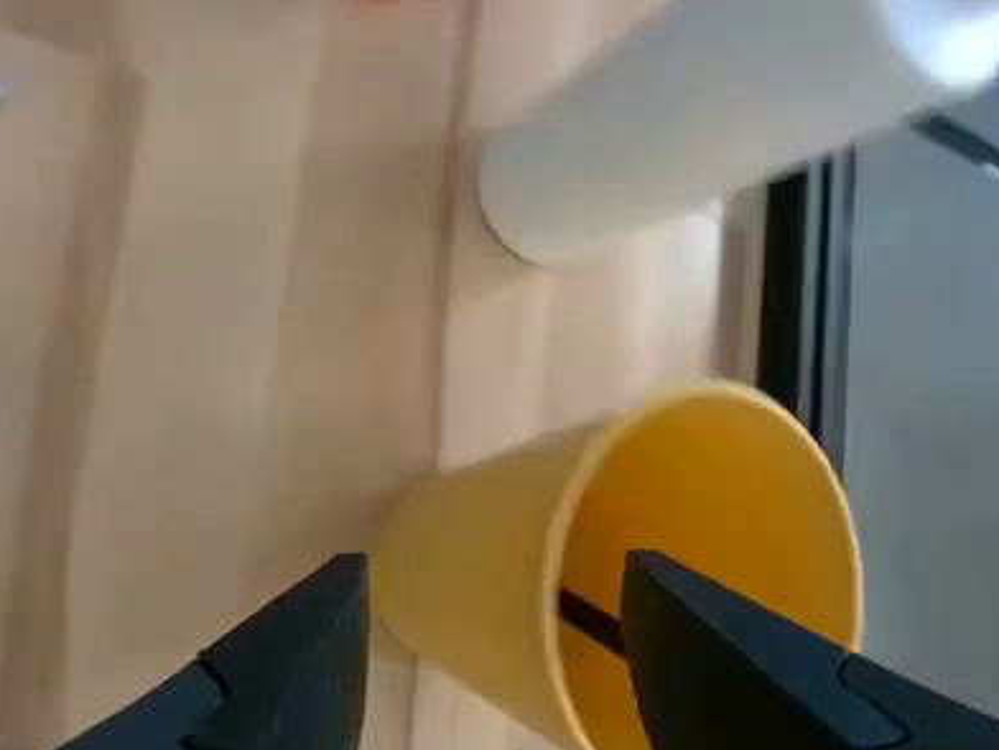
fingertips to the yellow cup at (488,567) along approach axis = 5 centimeters
